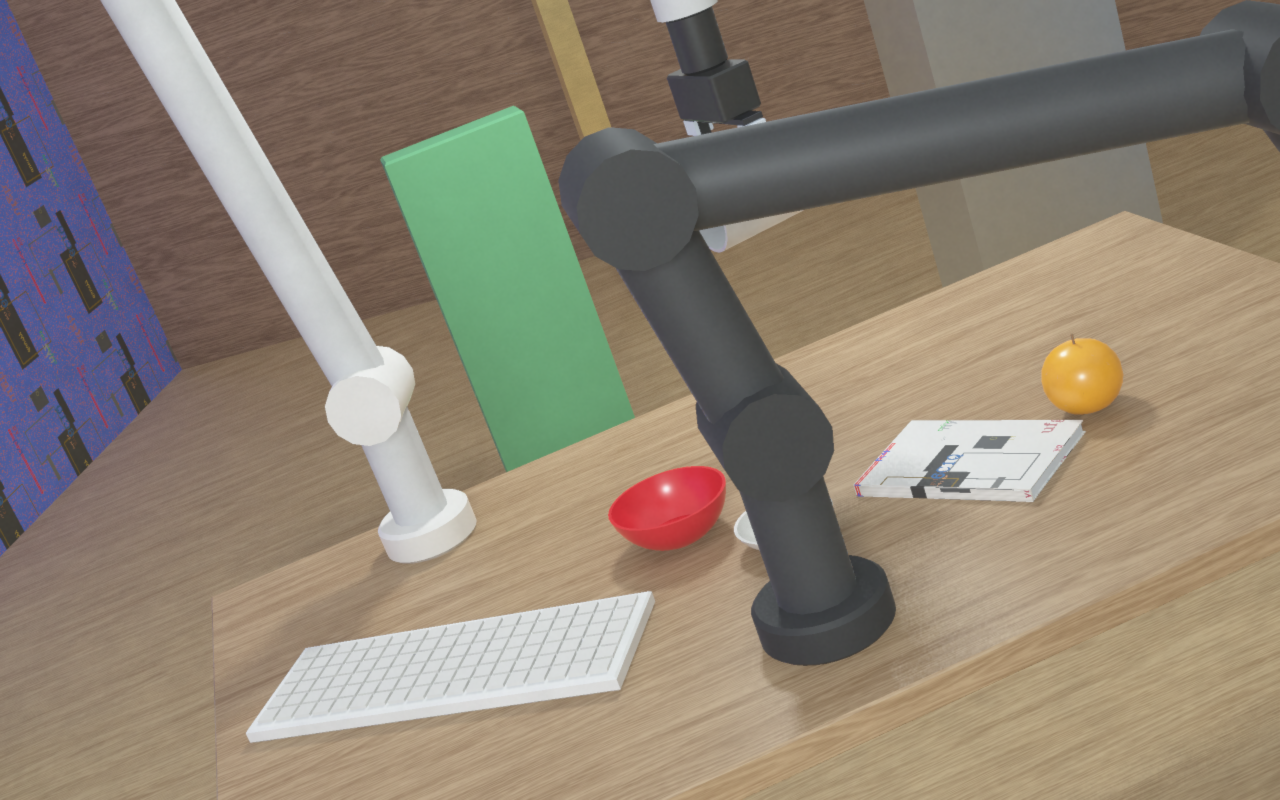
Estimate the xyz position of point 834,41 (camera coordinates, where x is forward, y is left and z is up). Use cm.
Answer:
(427.9, -51.8, 95.4)

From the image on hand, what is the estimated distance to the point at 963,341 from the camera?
171.4 cm

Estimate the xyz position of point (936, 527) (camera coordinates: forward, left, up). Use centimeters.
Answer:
(137.8, -25.4, -10.9)

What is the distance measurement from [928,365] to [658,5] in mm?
490

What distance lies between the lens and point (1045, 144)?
1.111 meters

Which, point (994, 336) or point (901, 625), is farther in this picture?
point (994, 336)

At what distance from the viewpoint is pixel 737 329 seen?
1167 millimetres

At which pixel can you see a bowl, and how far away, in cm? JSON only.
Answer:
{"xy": [670, 506], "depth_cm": 155.4}

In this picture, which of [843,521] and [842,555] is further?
[843,521]

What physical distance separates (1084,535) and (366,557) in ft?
2.545

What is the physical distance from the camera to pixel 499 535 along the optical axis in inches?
65.08

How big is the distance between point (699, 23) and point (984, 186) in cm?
154.3

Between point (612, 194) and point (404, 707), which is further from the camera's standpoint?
point (404, 707)

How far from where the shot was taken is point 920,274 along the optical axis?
11.985ft

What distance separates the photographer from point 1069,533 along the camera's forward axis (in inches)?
51.19

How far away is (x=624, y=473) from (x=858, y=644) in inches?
19.77

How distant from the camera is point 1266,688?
1986 millimetres

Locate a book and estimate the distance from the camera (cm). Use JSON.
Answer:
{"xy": [971, 459], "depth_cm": 144.2}

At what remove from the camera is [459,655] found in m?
1.414
